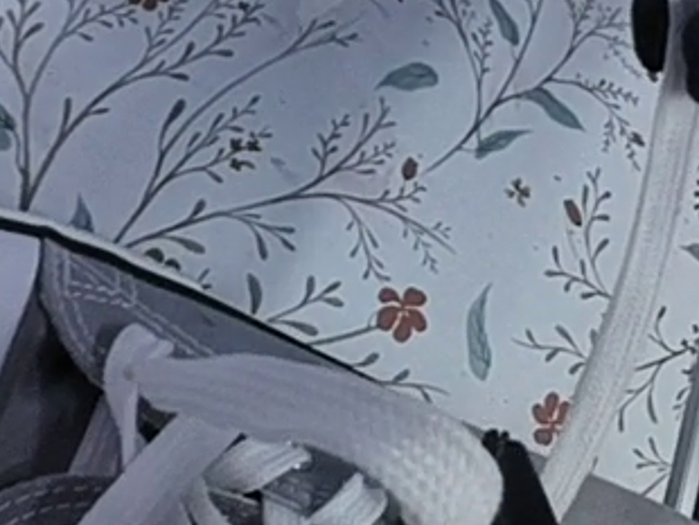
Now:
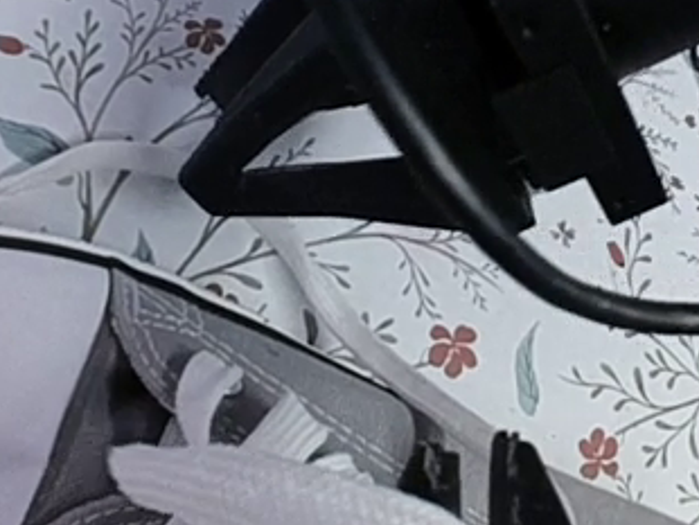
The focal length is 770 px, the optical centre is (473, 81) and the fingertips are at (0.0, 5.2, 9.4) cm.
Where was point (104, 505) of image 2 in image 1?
[34, 486]
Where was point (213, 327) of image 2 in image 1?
[147, 297]
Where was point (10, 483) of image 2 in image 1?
out of view
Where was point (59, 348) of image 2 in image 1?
out of view
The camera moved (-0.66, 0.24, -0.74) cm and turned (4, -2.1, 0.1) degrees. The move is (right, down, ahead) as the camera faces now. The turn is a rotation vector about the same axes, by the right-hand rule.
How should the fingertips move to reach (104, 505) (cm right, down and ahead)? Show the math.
In image 1: (34, 486)
Lens distortion: too large to triangulate
Depth ≈ 10.8 cm
Right of the camera ≈ -6.3 cm
Down from the camera ≈ 7.3 cm
From the fingertips = (right, down, depth) - fingertips = (-6.3, 7.3, 10.8) - (0.0, 5.2, 9.4) = (-6.3, 2.1, 1.4) cm
Is that point where the fingertips would close? no
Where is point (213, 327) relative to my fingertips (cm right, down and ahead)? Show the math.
In image 1: (147, 297)
Lens distortion: too large to triangulate
Depth ≈ 15.2 cm
Right of the camera ≈ -5.6 cm
Down from the camera ≈ 5.2 cm
From the fingertips = (right, down, depth) - fingertips = (-5.6, 5.2, 15.2) - (0.0, 5.2, 9.4) = (-5.6, 0.0, 5.8) cm
Is that point where the fingertips would close? no
